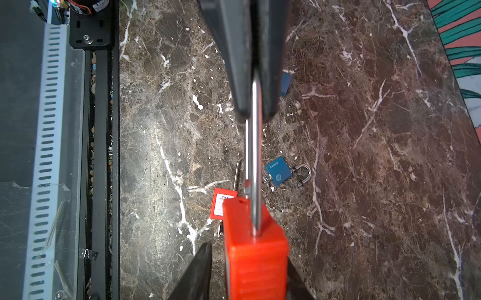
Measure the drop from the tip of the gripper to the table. 19.7 centimetres
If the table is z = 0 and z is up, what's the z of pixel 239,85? 25.2 centimetres
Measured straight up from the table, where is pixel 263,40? 25.7 centimetres
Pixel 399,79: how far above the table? 0.0 centimetres
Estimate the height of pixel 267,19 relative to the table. 25.9 centimetres
